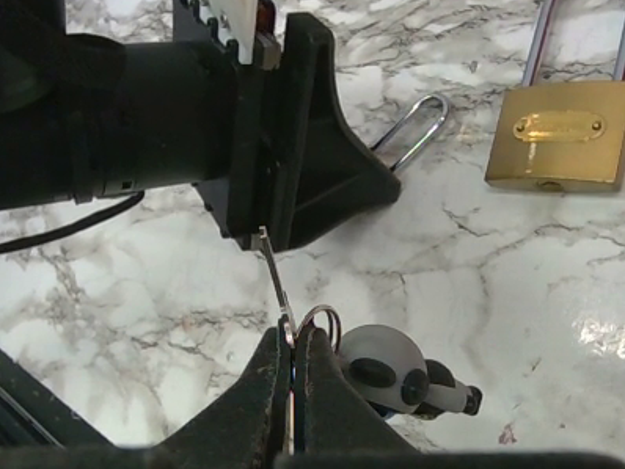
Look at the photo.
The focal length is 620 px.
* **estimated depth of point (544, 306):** 25.3 centimeters
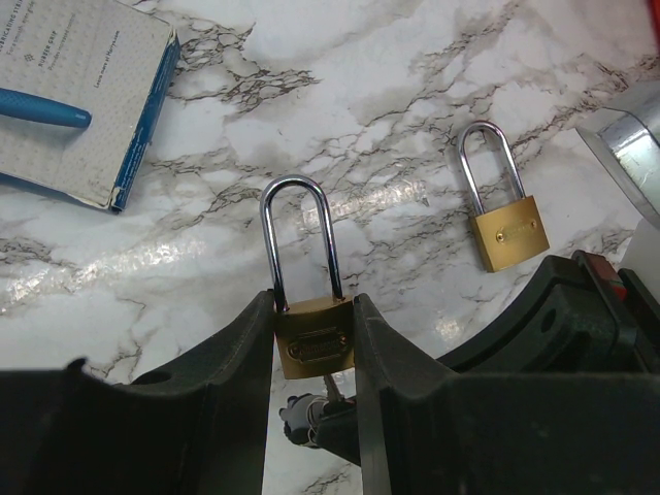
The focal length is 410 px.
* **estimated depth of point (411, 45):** 30.8 centimeters
